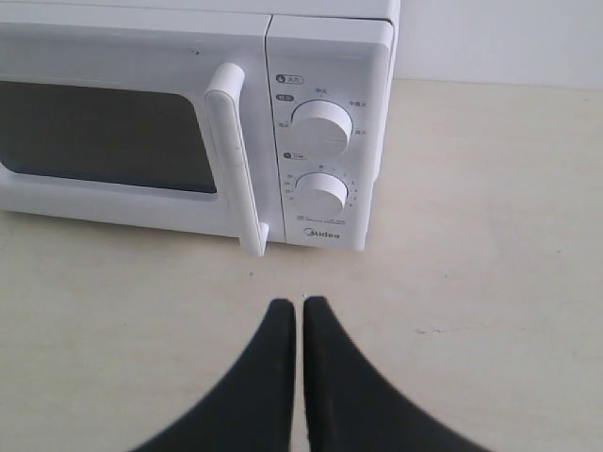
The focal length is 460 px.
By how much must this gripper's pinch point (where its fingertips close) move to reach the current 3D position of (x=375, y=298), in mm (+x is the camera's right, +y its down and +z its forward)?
(74, 58, 343)

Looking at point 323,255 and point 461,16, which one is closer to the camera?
point 323,255

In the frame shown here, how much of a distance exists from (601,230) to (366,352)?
0.29 metres

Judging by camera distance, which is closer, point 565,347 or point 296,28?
point 296,28

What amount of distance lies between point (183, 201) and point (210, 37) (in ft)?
0.64

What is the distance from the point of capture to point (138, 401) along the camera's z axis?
411mm

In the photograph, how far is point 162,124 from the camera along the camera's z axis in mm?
385

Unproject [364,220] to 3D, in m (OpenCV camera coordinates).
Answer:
(0.060, 0.014, 0.435)

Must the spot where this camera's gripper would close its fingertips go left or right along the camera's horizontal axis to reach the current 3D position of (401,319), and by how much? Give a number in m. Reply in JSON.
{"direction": "right", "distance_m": 0.096}

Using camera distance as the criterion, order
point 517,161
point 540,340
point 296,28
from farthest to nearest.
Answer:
point 517,161, point 540,340, point 296,28

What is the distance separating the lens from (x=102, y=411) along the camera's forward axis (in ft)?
1.34

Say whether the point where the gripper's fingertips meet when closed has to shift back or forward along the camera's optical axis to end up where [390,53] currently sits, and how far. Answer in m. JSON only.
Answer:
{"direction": "forward", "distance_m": 0.181}

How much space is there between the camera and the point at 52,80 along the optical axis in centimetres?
36.2

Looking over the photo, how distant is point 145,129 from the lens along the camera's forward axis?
0.39 m

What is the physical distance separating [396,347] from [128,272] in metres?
0.28

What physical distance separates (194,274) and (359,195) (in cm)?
20.4

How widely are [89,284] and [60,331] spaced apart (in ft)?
0.17

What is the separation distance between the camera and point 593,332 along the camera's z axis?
0.43 meters

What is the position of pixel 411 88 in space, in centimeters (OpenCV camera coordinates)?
(16.2, -17.2, 67.7)

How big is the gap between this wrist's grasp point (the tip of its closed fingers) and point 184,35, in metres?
0.25

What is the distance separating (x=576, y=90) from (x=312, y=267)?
46.6 centimetres

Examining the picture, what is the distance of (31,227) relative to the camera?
1.778 feet

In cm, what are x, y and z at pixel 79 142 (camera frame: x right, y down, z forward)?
(-20.1, -5.8, 42.7)

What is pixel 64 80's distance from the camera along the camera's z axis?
359 mm

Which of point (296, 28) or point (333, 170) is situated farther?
point (333, 170)

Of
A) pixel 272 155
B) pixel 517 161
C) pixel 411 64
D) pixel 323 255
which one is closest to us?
pixel 272 155

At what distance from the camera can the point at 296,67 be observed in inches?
12.17
